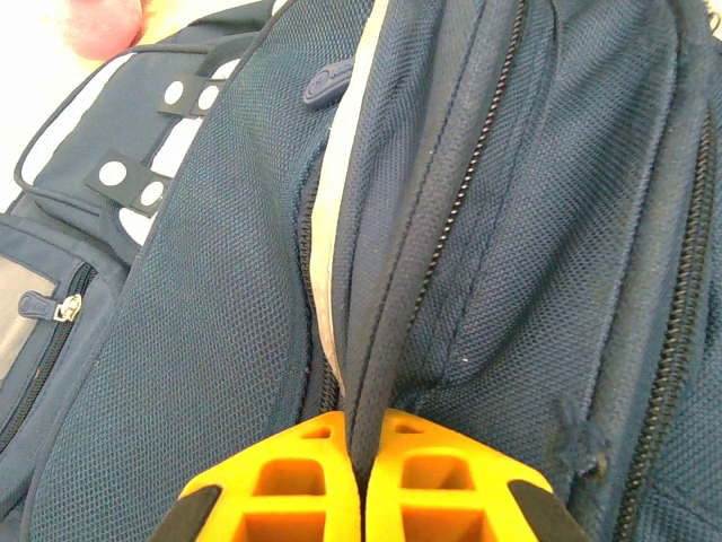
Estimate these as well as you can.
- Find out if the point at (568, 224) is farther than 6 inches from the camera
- nope
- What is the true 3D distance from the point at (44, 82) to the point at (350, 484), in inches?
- Straight line: 24.1 inches.
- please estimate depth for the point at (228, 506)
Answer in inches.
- 2.3 inches.
